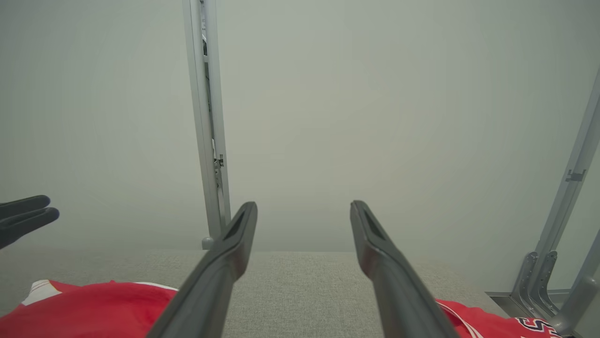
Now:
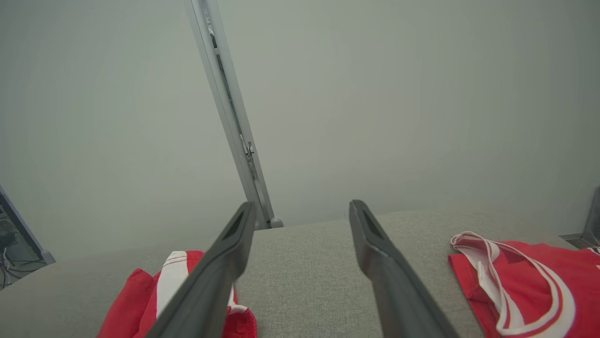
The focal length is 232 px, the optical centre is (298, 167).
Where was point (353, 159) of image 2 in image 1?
[321, 189]
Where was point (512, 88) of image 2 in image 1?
[470, 153]
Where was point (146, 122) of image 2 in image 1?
[113, 110]
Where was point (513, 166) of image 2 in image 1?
[460, 221]
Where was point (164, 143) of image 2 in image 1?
[128, 136]
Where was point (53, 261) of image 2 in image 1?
out of view
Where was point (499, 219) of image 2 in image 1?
[444, 275]
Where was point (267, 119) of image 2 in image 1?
[244, 134]
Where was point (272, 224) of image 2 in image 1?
hidden
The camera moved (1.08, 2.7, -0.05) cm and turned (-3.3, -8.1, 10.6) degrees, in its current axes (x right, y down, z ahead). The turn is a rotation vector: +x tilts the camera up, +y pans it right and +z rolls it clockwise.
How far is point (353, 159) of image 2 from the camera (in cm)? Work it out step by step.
Match in image 1: (321, 189)
Lens distortion: small
With the camera's turn undone = (321, 189) rotated by (3.3, 8.1, -10.6) degrees = (357, 168)
Parallax in y = 168 − 159 = 9 px, too small to triangulate
Depth by eye ≈ 66.7 cm
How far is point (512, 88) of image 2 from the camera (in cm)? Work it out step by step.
Match in image 1: (470, 153)
Lens distortion: too large to triangulate
Depth by eye ≈ 55.7 cm
